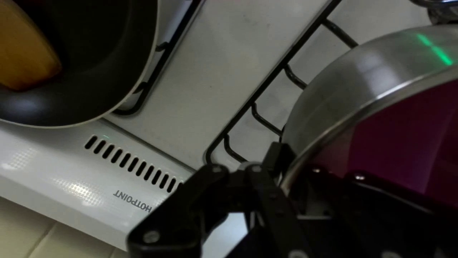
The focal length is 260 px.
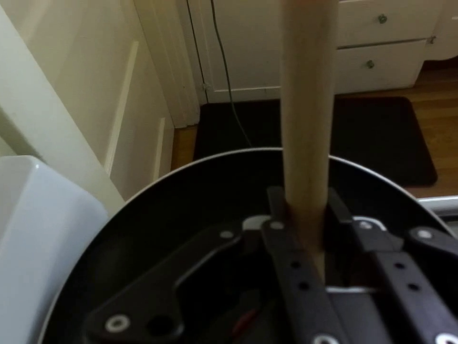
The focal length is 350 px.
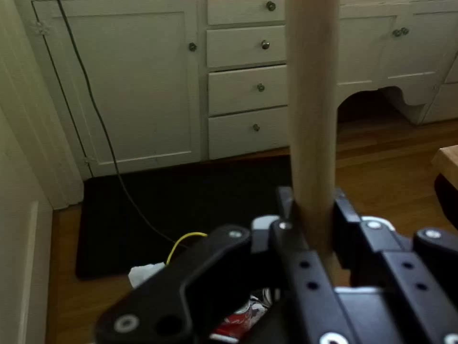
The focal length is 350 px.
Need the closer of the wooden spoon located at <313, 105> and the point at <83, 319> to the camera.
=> Between the wooden spoon located at <313, 105> and the point at <83, 319>, the one more in the foreground is the wooden spoon located at <313, 105>.
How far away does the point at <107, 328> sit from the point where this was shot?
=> The camera is separated from the point at <107, 328> by 81 mm.
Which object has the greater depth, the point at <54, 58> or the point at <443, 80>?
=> Of the point at <54, 58> and the point at <443, 80>, the more distant from the viewpoint is the point at <443, 80>.
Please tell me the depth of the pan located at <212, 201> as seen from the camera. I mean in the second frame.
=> In camera coordinates, the pan located at <212, 201> has a depth of 275 mm.
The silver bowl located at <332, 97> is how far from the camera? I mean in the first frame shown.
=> The depth at the silver bowl located at <332, 97> is 129 mm.
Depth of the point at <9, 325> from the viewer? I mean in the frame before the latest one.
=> The point at <9, 325> is at a depth of 208 mm.
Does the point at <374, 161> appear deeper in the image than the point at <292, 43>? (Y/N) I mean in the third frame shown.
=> Y
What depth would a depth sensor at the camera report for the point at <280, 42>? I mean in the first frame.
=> The distance from the camera to the point at <280, 42> is 279 mm.
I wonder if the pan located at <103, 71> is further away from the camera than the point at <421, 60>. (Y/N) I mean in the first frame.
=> Y
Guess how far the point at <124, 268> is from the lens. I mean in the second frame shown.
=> From the lens, the point at <124, 268> is about 246 mm away.
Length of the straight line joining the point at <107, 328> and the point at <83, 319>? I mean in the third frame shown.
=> The point at <83, 319> lies at a distance from the point at <107, 328> of about 1268 mm.
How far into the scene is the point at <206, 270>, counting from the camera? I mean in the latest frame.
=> The distance from the camera to the point at <206, 270> is 101 mm.
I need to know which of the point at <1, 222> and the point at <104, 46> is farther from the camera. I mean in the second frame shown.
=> Of the point at <1, 222> and the point at <104, 46>, the one sitting further away is the point at <104, 46>.
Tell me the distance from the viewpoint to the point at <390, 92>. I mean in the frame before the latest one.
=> The estimated depth of the point at <390, 92> from the camera is 1678 mm.
